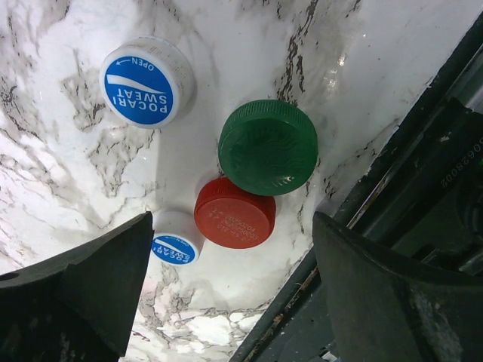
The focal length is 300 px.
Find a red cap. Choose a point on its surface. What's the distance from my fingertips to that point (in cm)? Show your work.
Where the fingertips would meet: at (232, 222), depth ~ 14.9 cm
Red cap: at (235, 218), depth ~ 14.0 cm
Ahead = object depth - fingertip depth = 14.0 - 14.9 = -0.9 cm
Right of the fingertips ~ 0.2 cm
Down from the fingertips ~ -0.3 cm
Total distance = sqrt(ahead**2 + right**2 + down**2) = sqrt((-0.9)**2 + 0.2**2 + (-0.3)**2) = 1.0 cm
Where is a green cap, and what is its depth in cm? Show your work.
Pixel: (267, 147)
Opposite edges: (218, 147), (317, 147)
Size in the image = 317 - 218 = 99 px
True size ~ 3.8 cm
Distance = focal length * true size / size in the image = 300 * 3.8 / 99 = 11.5 cm
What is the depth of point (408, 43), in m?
0.095
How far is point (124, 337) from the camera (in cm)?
10.8
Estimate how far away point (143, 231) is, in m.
0.130
